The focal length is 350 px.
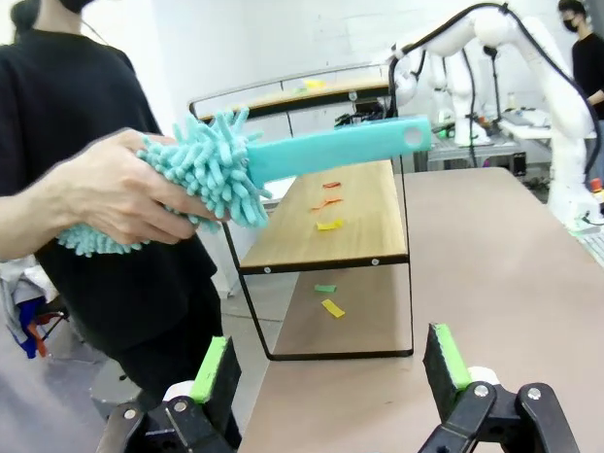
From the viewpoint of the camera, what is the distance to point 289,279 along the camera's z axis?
7.378 feet

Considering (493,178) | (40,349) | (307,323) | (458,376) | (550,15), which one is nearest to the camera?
(458,376)

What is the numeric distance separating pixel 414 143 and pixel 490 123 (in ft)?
8.16

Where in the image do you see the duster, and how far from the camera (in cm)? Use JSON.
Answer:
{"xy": [284, 161], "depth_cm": 24.3}

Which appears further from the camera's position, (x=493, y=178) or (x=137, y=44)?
(x=137, y=44)

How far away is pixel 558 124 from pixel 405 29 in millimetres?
2491

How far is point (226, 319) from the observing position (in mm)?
1984

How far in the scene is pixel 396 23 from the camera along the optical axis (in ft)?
8.98

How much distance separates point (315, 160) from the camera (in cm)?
24.1

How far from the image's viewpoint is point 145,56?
1726mm

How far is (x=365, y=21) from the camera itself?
9.083ft

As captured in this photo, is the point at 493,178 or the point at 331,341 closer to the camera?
the point at 331,341

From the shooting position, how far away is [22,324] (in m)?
1.48

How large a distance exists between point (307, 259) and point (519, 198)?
0.71 m

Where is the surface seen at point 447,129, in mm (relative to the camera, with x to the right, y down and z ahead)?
(1040, -699, 2329)

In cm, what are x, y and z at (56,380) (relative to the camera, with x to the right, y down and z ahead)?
(-142.3, 87.7, 154.5)

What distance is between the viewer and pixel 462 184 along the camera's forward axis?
0.96 meters

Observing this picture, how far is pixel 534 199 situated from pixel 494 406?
909 mm
